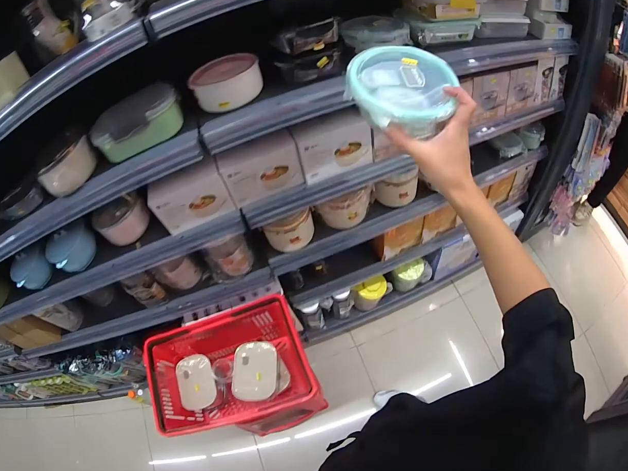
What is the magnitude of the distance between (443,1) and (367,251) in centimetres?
100.0

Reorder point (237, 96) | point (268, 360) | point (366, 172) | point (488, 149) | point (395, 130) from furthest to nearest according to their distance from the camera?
1. point (488, 149)
2. point (268, 360)
3. point (366, 172)
4. point (237, 96)
5. point (395, 130)

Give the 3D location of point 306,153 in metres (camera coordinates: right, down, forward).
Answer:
(-0.015, -0.177, 0.671)

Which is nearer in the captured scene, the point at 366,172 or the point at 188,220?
the point at 188,220

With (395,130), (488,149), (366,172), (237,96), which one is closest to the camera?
(395,130)

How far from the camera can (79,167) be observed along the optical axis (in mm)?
488

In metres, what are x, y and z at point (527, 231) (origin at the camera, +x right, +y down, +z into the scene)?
(1.179, -0.010, 1.443)

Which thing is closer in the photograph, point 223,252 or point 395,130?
point 395,130

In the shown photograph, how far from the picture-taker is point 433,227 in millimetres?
1138

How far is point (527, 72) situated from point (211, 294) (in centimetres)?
121.0

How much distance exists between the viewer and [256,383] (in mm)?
839

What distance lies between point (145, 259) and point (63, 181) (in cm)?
31.7

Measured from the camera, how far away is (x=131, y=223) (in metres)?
0.68

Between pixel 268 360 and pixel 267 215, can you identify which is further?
pixel 268 360

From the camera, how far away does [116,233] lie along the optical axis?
0.67m

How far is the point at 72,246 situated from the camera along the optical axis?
2.135 feet

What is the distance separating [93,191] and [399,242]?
962 mm

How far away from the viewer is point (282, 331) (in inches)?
40.60

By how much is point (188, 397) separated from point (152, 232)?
0.56 metres

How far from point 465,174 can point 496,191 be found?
0.96 m

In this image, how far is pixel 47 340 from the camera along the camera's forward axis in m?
0.90

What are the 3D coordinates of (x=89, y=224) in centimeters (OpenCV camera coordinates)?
(-57.9, -2.2, 67.2)

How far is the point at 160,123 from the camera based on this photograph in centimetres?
50.1
